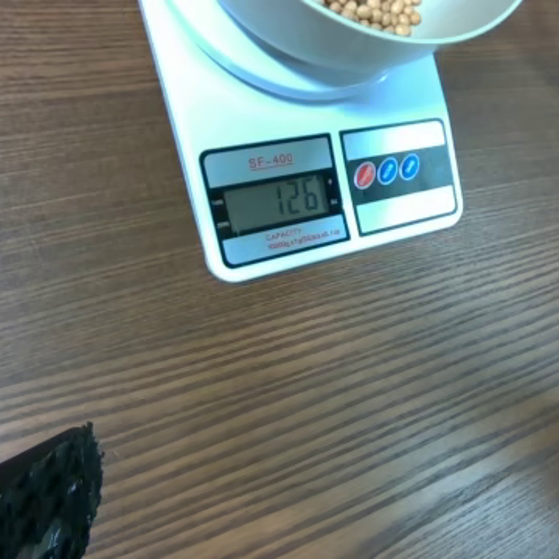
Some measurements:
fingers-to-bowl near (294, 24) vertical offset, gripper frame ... Up by 7.6 centimeters.
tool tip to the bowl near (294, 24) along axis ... 13.6 centimeters.
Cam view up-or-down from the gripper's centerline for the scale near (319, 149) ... Up.
